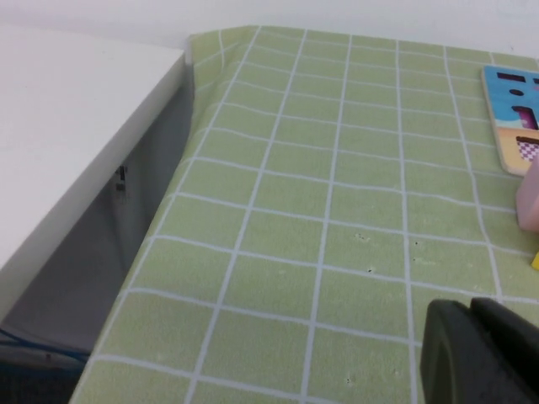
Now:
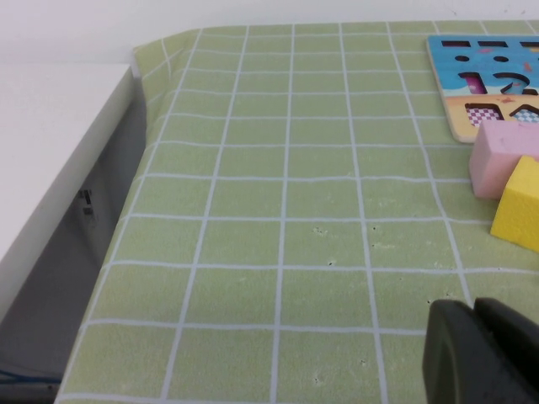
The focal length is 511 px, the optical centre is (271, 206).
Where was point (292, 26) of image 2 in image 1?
[350, 36]
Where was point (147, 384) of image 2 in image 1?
[182, 357]
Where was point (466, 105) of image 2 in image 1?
[517, 138]
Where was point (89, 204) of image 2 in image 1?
[123, 181]
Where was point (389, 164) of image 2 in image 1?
[436, 183]
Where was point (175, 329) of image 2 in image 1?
[213, 309]
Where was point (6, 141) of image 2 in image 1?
[58, 106]
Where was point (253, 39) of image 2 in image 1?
[309, 44]
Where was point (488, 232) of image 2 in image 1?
[530, 264]
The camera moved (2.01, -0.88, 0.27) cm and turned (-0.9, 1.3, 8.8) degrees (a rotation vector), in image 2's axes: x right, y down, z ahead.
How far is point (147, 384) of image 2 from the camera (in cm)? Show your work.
Match in image 1: (182, 357)
Lens distortion: small
With the camera's turn undone = (182, 357) rotated by (0.9, -1.3, -8.8) degrees = (194, 362)
Disparity in x = 194 - 147 = 47 px
Pixels from centre = 194 - 271 = -77 px
Depth = (focal length * move right - pixels from centre * move ahead) / disparity = (511 * 2.01 - (-77) * 0.27) / 47 = (1027.11 - (-20.79)) / 47 = 1047.9 / 47 = 22.3 cm
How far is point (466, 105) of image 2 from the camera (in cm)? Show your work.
Match in image 1: (517, 138)
Lens distortion: small
With the camera's turn undone = (517, 138) rotated by (0.9, -1.3, -8.8) degrees = (490, 95)
Disparity in x = 490 - 466 = 24 px
Pixels from centre = 490 - 271 = 219 px
Depth = (focal length * move right - pixels from centre * move ahead) / disparity = (511 * 2.01 - 219 * 0.27) / 24 = (1027.11 - 59.13) / 24 = 967.98 / 24 = 40.3 cm
